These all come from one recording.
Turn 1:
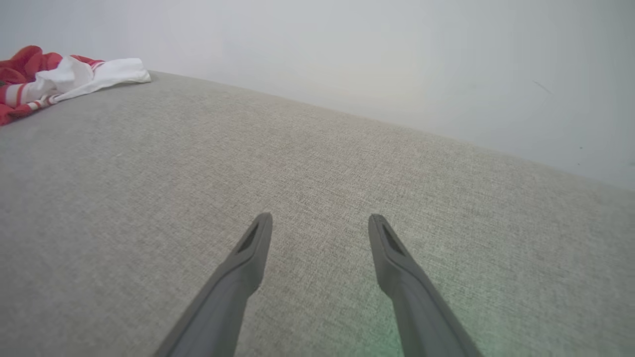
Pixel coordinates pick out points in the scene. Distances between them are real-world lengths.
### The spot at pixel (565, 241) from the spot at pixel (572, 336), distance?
0.065 m

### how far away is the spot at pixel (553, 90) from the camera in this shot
0.275 m

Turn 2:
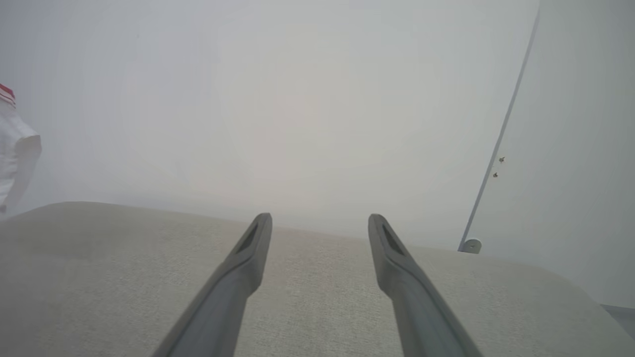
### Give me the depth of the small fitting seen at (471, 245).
0.632 m

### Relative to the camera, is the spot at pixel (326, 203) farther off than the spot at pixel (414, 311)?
Yes

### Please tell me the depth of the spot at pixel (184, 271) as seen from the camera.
0.332 m

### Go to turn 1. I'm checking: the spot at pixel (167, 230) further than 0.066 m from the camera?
Yes

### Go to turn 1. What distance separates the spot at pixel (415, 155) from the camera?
0.212 m

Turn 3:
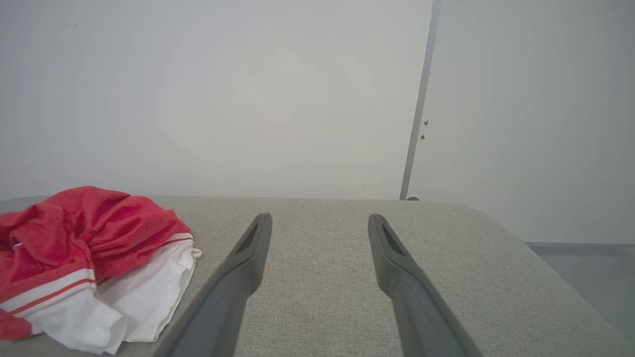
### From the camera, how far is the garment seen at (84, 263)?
0.215 m

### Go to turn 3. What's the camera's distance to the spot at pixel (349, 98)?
0.571 m

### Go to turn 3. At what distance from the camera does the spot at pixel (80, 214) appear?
0.246 m

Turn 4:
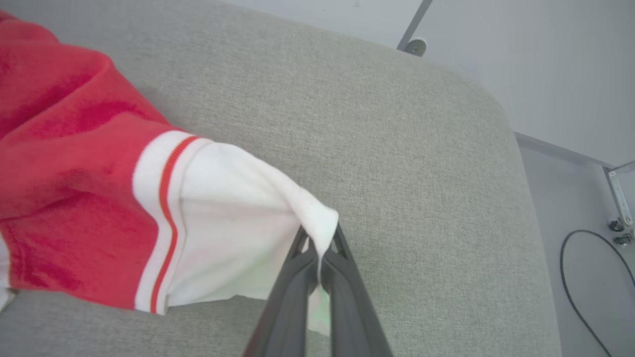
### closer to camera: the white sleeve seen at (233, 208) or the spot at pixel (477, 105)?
The white sleeve seen at (233, 208)

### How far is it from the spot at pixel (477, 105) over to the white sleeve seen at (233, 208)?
0.319 m

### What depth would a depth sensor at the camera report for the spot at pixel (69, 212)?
0.137 m

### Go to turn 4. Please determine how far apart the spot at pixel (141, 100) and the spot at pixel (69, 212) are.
0.082 m

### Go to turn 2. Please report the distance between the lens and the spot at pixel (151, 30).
0.508 m

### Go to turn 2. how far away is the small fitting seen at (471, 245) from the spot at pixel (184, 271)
0.656 m

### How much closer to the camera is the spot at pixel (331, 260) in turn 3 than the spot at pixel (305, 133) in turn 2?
0.219 m

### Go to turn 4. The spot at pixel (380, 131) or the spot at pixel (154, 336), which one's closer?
The spot at pixel (154, 336)

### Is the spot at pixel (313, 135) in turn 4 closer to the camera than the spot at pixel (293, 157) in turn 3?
Yes

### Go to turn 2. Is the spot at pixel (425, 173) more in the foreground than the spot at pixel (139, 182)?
Yes

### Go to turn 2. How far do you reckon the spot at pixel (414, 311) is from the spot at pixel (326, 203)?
0.526 m

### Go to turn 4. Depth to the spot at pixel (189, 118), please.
0.191 m

